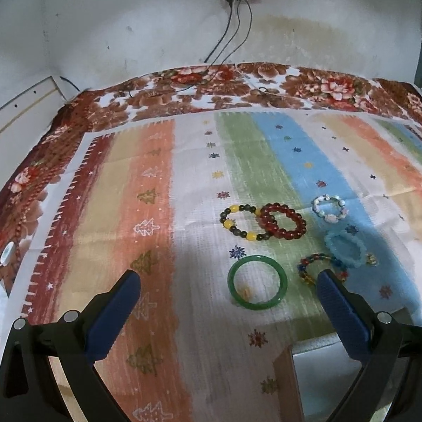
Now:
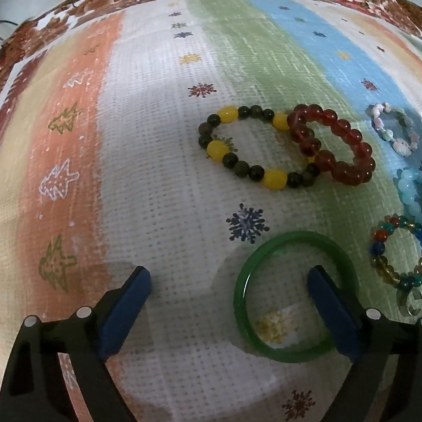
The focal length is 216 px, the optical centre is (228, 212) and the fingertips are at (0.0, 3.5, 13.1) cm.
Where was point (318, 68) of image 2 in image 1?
[288, 178]
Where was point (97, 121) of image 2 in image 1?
[169, 202]
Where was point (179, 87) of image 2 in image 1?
[212, 192]
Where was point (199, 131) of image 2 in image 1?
[220, 215]
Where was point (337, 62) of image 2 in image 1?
[302, 171]
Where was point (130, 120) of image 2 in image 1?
[188, 206]
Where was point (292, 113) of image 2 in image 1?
[263, 208]
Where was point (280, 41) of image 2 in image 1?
[269, 160]
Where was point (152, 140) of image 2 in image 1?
[199, 217]
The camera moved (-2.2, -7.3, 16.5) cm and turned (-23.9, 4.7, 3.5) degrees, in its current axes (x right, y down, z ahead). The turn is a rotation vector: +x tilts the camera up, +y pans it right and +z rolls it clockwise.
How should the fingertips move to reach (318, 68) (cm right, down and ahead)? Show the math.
Match in image 1: (288, 178)
Lens distortion: too large to triangulate
Depth by eye ~ 17.7 cm
Right of the camera ~ 9.6 cm
Down from the camera ~ -15.4 cm
From the fingertips = (right, down, depth) - fingertips = (9.6, -15.4, 17.7) - (0.0, 3.5, 13.1) = (9.6, -18.9, 4.6) cm
Between the fingers? no
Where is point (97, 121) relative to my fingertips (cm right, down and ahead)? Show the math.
Match in image 1: (169, 202)
Lens distortion: too large to triangulate
Depth by eye ~ 14.5 cm
Right of the camera ~ -11.0 cm
Down from the camera ~ -7.7 cm
From the fingertips = (right, down, depth) - fingertips = (-11.0, -7.7, 14.5) - (0.0, 3.5, 13.1) = (-11.0, -11.2, 1.4) cm
Between the fingers? no
